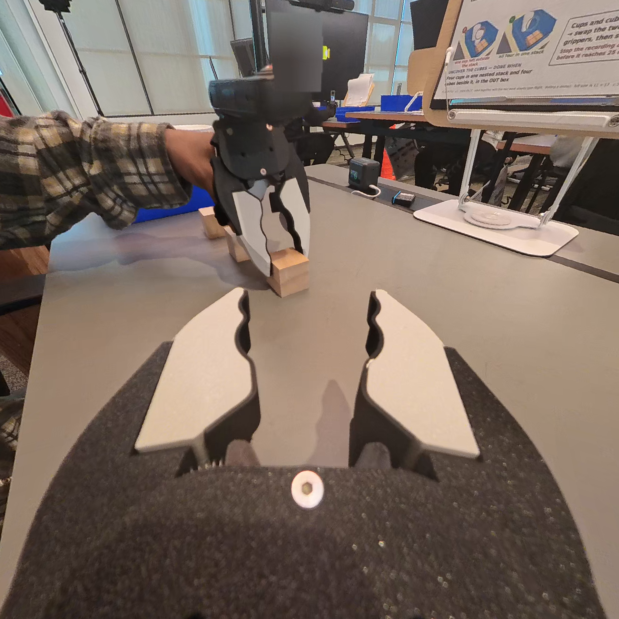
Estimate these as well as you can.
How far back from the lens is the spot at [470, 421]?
approximately 6.6 cm
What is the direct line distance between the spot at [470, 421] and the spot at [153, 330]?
approximately 28.0 cm
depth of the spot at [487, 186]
approximately 120.1 cm
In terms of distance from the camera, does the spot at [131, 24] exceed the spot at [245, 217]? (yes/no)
yes
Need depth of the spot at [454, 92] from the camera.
approximately 40.2 cm
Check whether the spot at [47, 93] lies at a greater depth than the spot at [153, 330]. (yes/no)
yes
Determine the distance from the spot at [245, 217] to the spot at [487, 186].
approximately 137.8 cm
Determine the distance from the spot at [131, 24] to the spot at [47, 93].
approximately 144.2 cm
